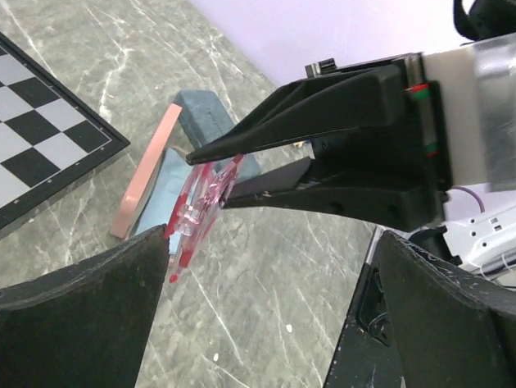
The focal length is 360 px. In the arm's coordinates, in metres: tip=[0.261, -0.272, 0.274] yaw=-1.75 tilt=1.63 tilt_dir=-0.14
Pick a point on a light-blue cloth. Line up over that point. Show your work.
Light-blue cloth: at (174, 172)
Going straight down, the gripper lands at: (116, 380)
Error right in the picture: about -0.012 m (measured parallel to the ground, though from here the point appears right of the landing spot)
Error up in the picture: about 0.240 m
Picture right, in the arm's axes = (cos(yaw), sin(yaw)) = (cos(-1.75), sin(-1.75)) = (-0.178, -0.984)
Picture up, in the arm's axes = (-sin(yaw), cos(yaw)) = (0.984, -0.178)
Move = error right * picture right + error up * picture up = -0.012 * (-0.178, -0.984) + 0.240 * (0.984, -0.178) = (0.238, -0.031) m
Goal = tip + move = (0.261, -0.272) + (0.238, -0.031) = (0.499, -0.303) m
Distance to move = sqrt(0.238^2 + (-0.031)^2) = 0.240 m
Lined up to begin with (within 0.02 m)? 0.240 >= 0.02, so no
